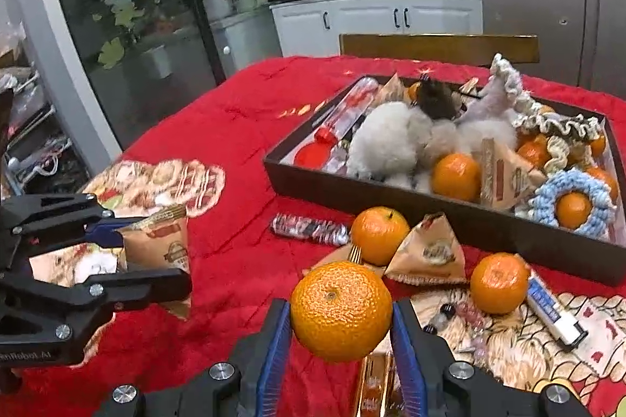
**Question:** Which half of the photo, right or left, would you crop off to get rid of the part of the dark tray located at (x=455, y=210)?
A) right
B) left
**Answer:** A

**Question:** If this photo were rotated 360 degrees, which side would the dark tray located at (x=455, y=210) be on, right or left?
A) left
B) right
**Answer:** B

